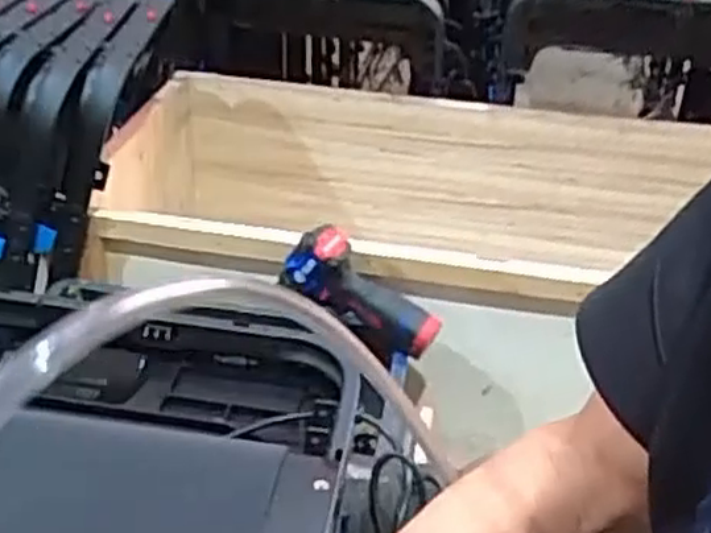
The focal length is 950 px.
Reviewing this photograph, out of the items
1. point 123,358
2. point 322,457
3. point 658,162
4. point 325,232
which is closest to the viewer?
point 322,457

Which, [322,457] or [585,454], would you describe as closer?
[585,454]

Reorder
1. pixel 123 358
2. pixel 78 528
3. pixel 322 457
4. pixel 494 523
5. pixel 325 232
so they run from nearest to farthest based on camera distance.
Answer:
pixel 494 523, pixel 78 528, pixel 322 457, pixel 123 358, pixel 325 232

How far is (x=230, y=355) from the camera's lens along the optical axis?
90.1cm

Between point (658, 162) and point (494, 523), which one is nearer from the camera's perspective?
point (494, 523)

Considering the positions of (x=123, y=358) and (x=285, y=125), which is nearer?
(x=123, y=358)

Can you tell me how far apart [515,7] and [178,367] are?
103.1cm

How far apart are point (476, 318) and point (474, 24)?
0.909 meters

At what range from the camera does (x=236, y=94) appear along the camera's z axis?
180.2cm

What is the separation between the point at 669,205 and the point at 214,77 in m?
0.903

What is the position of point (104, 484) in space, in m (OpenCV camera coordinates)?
(-0.170, 0.148, 0.635)

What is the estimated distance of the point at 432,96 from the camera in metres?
1.795

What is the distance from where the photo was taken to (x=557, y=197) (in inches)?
71.63

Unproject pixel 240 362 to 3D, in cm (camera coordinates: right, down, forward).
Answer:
(-11.0, 9.2, 90.3)

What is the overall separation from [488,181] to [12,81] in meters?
0.913

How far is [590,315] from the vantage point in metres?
0.406

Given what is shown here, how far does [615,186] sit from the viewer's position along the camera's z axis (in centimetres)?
180.6

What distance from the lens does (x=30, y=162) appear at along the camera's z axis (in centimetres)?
125.7

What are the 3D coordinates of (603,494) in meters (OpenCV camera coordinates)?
(0.110, 0.101, 0.421)

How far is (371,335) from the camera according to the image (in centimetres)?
115.0

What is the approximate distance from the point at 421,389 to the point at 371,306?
165mm

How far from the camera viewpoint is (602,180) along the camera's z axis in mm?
1805

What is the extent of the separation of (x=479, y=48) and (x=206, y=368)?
120.4 centimetres
